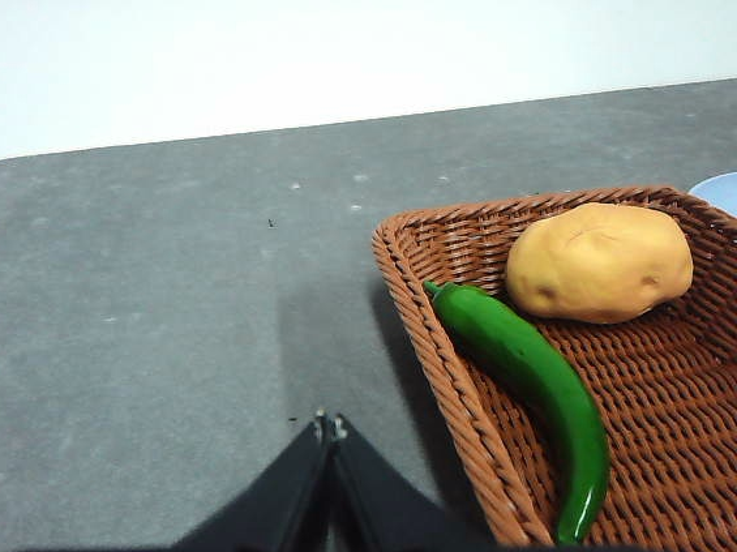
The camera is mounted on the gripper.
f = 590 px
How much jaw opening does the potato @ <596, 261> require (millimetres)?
About 64 millimetres.
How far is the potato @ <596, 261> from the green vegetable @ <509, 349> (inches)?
Straight line: 2.7 inches.
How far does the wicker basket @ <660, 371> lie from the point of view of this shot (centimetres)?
Approximately 29.9 centimetres.
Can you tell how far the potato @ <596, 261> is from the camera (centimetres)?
Estimated at 29.9 centimetres.
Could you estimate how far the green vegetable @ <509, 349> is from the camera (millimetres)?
Maybe 277 millimetres.
